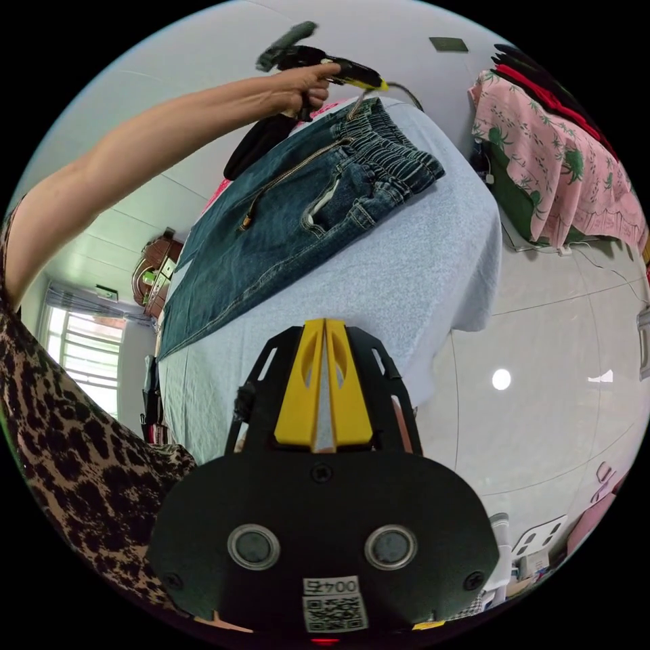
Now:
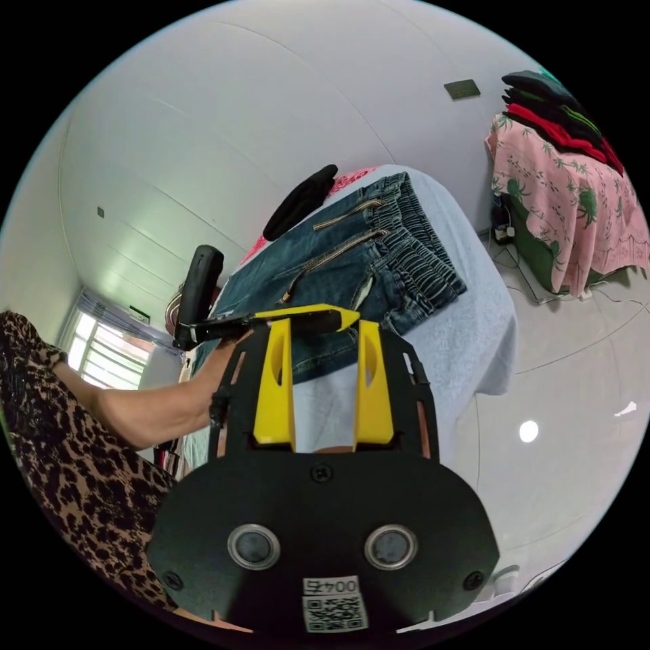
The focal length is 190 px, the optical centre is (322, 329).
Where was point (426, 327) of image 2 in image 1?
[401, 215]
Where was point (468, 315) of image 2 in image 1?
[447, 202]
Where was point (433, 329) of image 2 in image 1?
[409, 216]
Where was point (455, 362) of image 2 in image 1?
[440, 245]
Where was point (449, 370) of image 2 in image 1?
[435, 254]
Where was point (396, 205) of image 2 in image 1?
[366, 120]
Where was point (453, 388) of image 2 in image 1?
[442, 273]
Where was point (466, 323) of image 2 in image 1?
[448, 208]
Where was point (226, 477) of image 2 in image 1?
on the gripper
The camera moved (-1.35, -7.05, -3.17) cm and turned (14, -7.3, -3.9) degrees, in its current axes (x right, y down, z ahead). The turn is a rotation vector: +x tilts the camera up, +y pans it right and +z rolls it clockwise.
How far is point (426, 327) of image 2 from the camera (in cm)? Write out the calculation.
In image 1: (401, 215)
Lens distortion: too large to triangulate
Depth by eye ≈ 21.7 cm
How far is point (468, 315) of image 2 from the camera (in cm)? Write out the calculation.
In image 1: (447, 202)
Lens distortion: too large to triangulate
Depth by eye ≈ 18.7 cm
